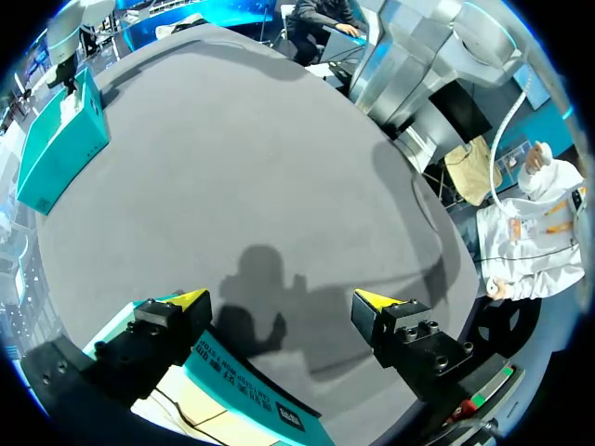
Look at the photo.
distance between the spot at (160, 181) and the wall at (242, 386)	367 millimetres
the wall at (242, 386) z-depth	186 millimetres
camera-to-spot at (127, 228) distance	271 millimetres
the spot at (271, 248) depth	323 millimetres
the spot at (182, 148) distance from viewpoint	336 millimetres
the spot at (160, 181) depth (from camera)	309 millimetres
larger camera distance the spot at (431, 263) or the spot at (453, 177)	the spot at (453, 177)
